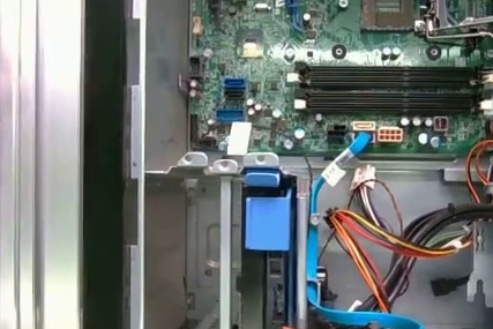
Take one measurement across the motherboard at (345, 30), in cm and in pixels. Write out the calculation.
Real span ≈ 23.5 cm
Endpoints: (191, 29), (489, 31)
Apparent span = √((489 − 191)² + (31 − 29)²) = 298 px
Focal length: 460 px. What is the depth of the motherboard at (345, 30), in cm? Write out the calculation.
Depth = focal length × real span ÷ apparent span = 460 × 23.5 ÷ 298 = 36.3 cm
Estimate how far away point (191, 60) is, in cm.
36.4
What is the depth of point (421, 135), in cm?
35.7
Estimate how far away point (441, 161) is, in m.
0.375
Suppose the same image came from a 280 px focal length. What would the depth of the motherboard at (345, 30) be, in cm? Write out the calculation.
Depth = focal length × real span ÷ apparent span = 280 × 23.5 ÷ 298 = 22.1 cm
